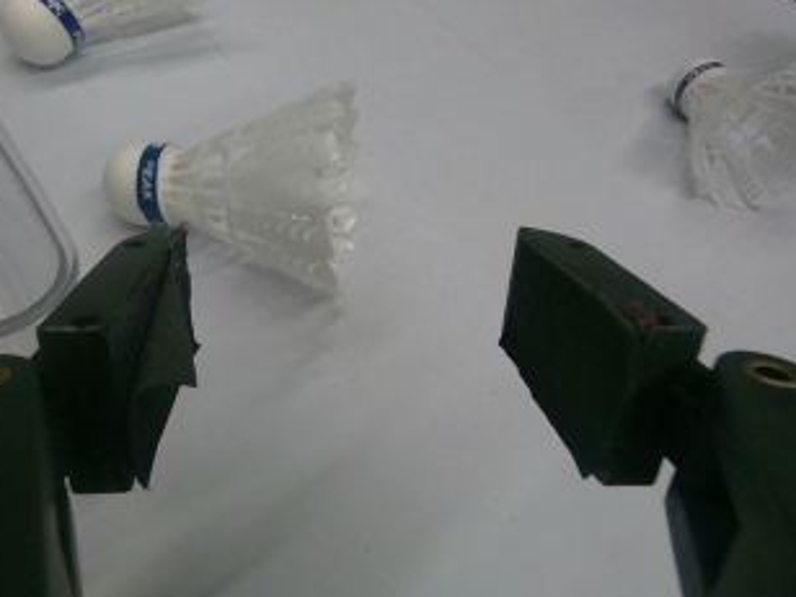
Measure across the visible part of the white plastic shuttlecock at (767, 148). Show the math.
Actual span ≈ 5.9 cm
Endpoints: (766, 206), (769, 71)
Span in pixels = √((769 − 766)² + (206 − 71)²) = 135 px
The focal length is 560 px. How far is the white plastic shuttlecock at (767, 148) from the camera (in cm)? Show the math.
Depth = focal length × actual span ÷ span in pixels = 560 × 5.9 ÷ 135 = 24.5 cm
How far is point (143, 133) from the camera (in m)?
0.210
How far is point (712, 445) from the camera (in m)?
0.069
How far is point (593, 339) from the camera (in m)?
0.085
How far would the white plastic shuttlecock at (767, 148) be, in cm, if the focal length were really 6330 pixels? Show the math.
Depth = focal length × actual span ÷ span in pixels = 6330 × 5.9 ÷ 135 = 276.6 cm
